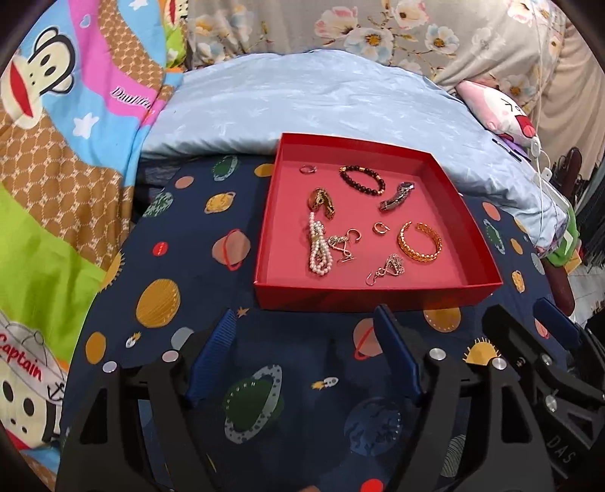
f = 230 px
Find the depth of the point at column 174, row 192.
295 millimeters
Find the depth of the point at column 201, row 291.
205 millimeters
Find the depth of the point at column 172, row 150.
316 millimeters
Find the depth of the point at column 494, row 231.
293 millimeters
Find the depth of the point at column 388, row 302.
185 millimeters
